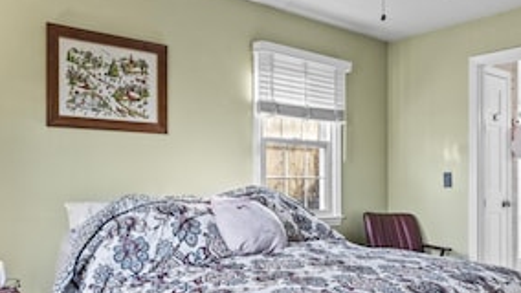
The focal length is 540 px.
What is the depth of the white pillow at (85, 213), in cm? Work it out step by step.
Opposite edges: (65, 210), (107, 204)
True size: about 24.3 cm
Size in pixels = sqrt((107 - 65)^2 + (210 - 204)^2) = 42 px
Distance from the camera = focal length * true size / size in pixels = 540 * 24.3 / 42 = 312.4 cm
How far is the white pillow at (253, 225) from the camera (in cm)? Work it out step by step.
Opposite edges: (215, 225), (284, 225)
True size: about 36.0 cm
Size in pixels = 284 - 215 = 69 px
Distance from the camera = focal length * true size / size in pixels = 540 * 36.0 / 69 = 281.7 cm
